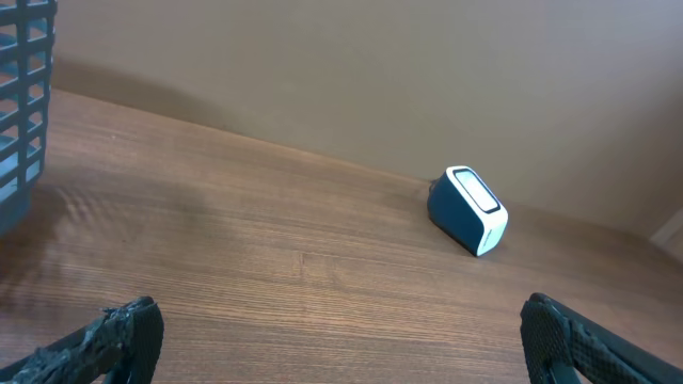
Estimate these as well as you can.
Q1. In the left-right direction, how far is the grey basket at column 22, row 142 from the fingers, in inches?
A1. left 9.6 in

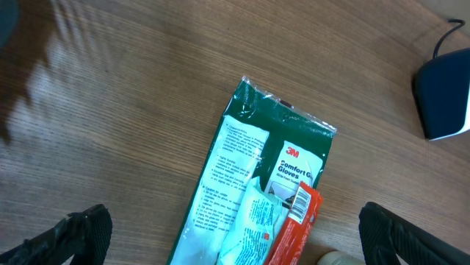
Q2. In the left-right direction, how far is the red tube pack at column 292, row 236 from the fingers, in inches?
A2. right 2.1 in

